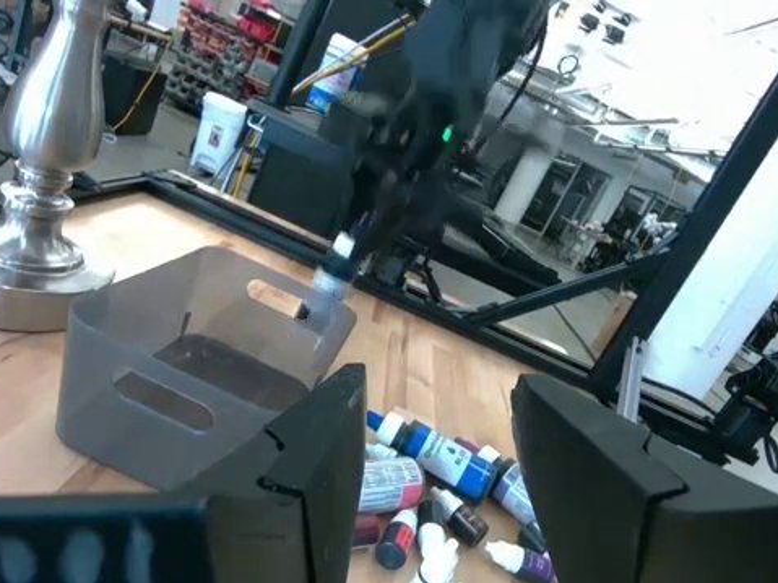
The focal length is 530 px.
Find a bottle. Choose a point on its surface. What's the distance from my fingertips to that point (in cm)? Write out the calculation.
Where the fingertips would meet: pixel (444, 389), depth ≈ 11.0 cm
Bottle: pixel (444, 457), depth ≈ 40.2 cm
Ahead = object depth − fingertip depth = 40.2 − 11.0 = 29.2 cm
Right of the fingertips ≈ 2.7 cm
Down from the fingertips ≈ 10.3 cm
Straight-line distance = √(ahead² + right² + down²) = √(29.2² + 2.7² + 10.3²) = 31.1 cm
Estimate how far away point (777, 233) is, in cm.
314.5
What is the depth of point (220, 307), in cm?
46.6
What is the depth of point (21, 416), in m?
0.319
